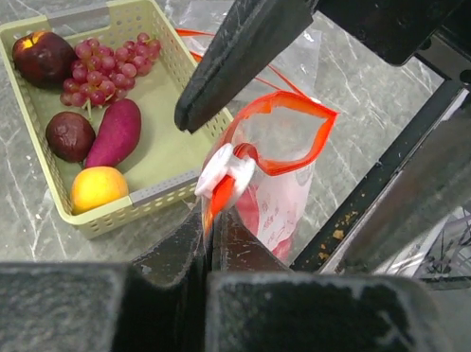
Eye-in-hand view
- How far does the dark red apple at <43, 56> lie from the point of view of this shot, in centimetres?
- Approx. 44.7 centimetres
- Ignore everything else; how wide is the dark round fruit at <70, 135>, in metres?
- Approx. 0.057 metres
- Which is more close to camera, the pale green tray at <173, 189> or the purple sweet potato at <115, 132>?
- The pale green tray
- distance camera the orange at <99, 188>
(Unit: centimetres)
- Approx. 39.4 centimetres
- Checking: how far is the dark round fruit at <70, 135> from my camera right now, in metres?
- Approx. 0.434 metres
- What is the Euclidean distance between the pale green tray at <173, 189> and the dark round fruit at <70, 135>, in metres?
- Approx. 0.148 metres
